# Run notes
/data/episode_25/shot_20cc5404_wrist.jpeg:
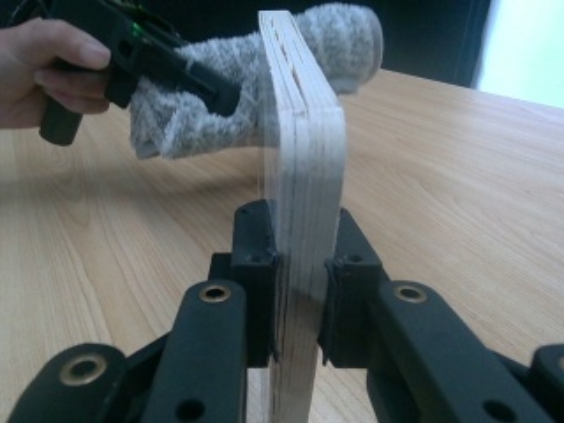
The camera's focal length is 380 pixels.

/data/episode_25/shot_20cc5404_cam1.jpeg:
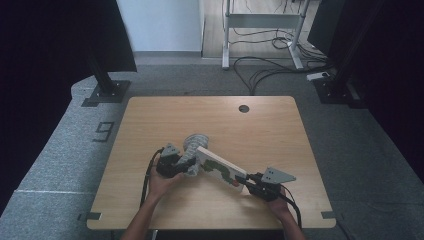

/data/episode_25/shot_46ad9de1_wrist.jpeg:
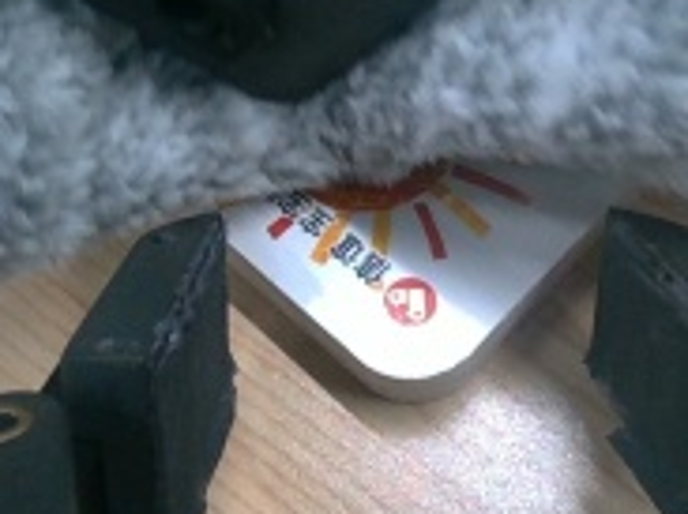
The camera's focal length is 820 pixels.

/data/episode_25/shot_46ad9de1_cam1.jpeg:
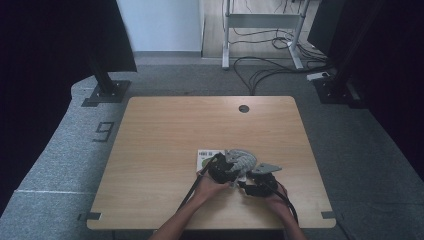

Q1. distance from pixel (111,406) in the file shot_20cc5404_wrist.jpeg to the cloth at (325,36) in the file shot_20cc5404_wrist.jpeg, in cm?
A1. 24.9

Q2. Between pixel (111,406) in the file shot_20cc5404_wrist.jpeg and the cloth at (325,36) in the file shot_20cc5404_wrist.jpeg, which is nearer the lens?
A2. pixel (111,406) in the file shot_20cc5404_wrist.jpeg

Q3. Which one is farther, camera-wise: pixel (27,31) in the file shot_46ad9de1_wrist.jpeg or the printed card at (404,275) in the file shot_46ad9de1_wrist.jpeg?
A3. printed card at (404,275) in the file shot_46ad9de1_wrist.jpeg

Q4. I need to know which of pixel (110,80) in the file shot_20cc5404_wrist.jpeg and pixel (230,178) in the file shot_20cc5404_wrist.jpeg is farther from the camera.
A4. pixel (230,178) in the file shot_20cc5404_wrist.jpeg

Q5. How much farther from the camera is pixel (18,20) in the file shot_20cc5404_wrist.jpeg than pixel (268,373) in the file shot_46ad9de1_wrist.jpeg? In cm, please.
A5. 12.7

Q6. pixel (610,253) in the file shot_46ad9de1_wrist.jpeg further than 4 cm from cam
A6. yes

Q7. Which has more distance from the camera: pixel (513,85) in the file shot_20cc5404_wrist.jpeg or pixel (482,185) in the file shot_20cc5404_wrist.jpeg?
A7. pixel (513,85) in the file shot_20cc5404_wrist.jpeg

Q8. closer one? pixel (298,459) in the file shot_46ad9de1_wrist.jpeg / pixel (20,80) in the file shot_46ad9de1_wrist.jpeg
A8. pixel (20,80) in the file shot_46ad9de1_wrist.jpeg

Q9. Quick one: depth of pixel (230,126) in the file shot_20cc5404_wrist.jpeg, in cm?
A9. 24.3

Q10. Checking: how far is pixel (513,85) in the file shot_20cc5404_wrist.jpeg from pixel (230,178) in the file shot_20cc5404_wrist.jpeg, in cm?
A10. 107.7

